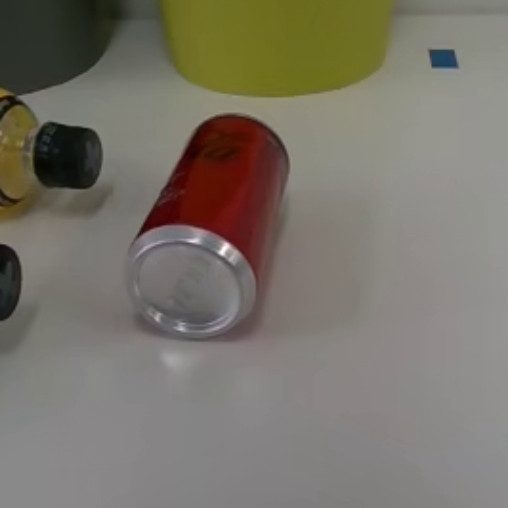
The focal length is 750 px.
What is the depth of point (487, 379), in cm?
28.0
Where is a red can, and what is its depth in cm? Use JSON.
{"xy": [209, 226], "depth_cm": 27.5}
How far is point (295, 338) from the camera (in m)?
0.301
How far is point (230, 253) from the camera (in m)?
0.274
